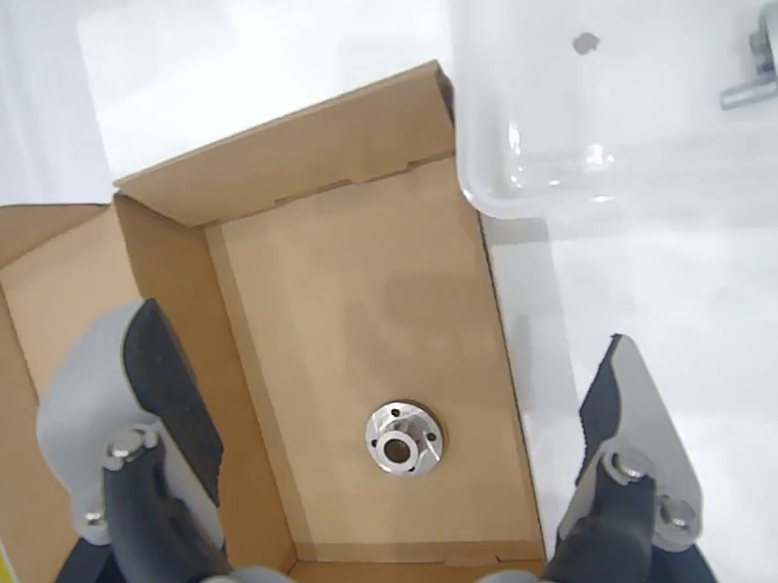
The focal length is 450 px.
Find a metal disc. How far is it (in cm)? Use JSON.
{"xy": [404, 437], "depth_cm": 29.1}
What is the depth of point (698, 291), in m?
0.249
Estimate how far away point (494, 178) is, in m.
0.192
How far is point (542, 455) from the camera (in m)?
0.293
